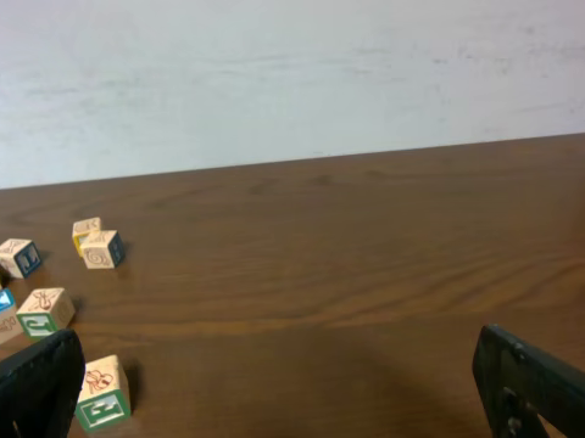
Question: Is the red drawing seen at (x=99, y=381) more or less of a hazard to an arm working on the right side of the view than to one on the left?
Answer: less

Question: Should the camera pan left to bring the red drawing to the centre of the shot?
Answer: yes

